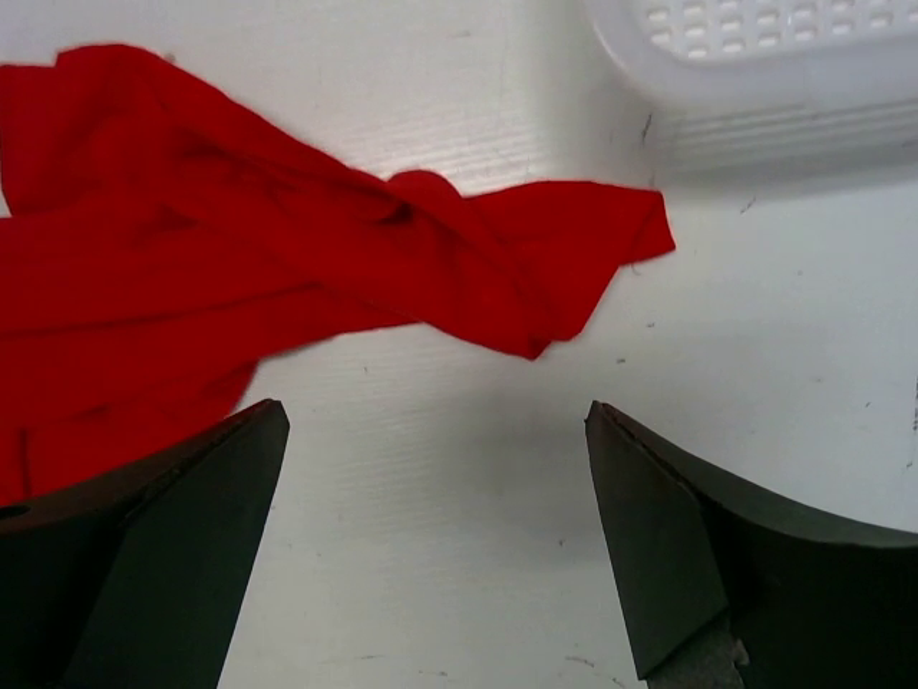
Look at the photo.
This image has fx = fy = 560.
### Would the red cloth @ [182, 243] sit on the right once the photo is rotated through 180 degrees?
yes

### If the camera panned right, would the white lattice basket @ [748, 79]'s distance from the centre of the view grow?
no

